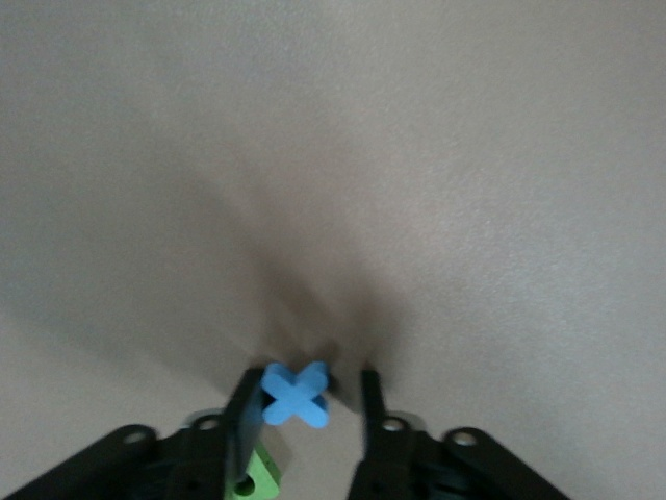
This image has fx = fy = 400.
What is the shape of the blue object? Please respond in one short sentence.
The blue object is shaped like the letter X.
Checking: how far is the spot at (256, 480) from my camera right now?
15.8cm
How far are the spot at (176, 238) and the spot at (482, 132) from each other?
11.0cm
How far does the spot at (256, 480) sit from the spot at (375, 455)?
8.4cm
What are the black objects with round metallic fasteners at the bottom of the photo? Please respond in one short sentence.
They are the fingers of a gripper.
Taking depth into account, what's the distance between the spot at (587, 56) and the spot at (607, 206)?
4.9cm
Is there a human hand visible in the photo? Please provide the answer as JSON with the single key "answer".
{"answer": "no"}
